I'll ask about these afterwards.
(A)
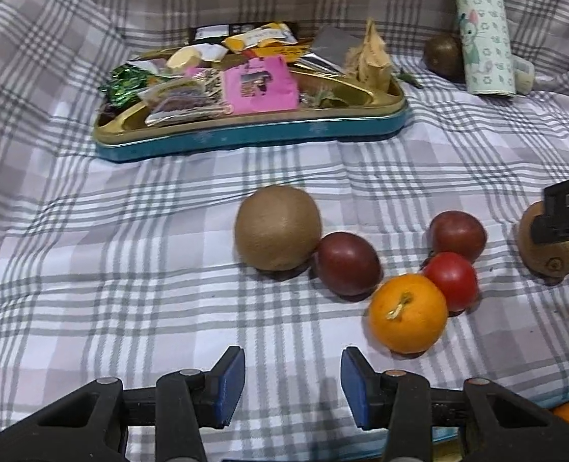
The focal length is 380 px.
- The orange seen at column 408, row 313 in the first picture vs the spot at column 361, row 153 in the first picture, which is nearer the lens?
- the orange seen at column 408, row 313 in the first picture
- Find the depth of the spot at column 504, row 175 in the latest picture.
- 11.9 inches
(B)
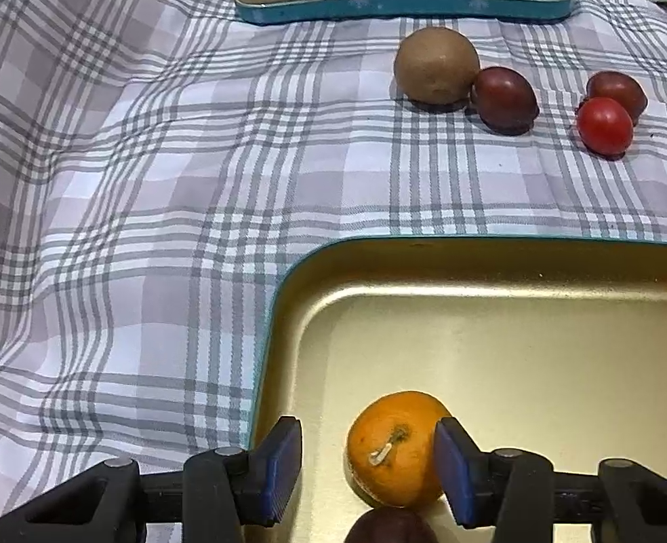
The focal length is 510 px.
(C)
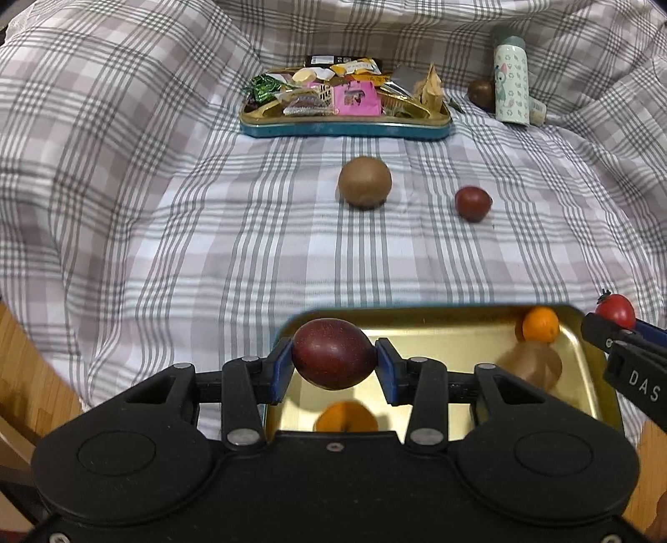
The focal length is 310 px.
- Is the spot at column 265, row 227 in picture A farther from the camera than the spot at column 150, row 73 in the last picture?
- no
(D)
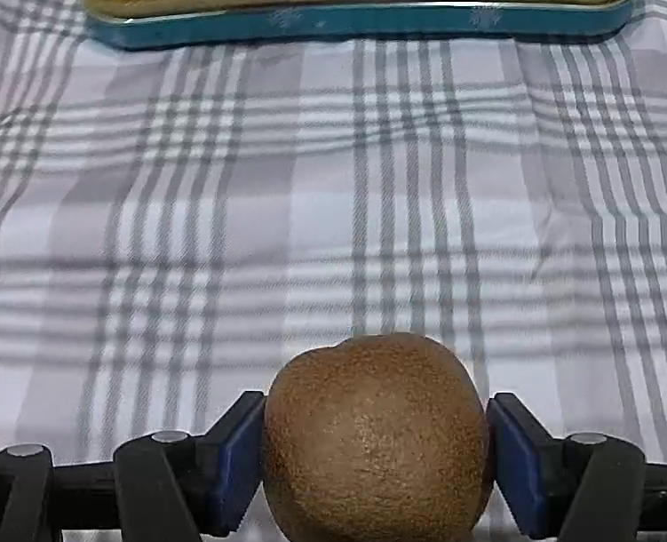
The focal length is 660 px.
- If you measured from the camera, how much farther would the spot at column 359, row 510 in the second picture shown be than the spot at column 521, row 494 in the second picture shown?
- 4.3 inches
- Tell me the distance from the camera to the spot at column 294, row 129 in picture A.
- 12.7 inches
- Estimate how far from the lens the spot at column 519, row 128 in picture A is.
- 14.3 inches
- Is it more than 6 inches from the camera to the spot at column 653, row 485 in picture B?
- no
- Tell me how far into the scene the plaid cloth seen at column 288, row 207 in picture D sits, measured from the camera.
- 10.3 inches
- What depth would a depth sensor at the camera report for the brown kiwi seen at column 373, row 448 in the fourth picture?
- 4.7 inches
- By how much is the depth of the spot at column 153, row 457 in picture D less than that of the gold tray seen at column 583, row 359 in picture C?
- 5.4 inches
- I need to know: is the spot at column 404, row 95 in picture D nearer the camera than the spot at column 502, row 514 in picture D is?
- no
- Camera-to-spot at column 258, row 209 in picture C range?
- 12.4 inches
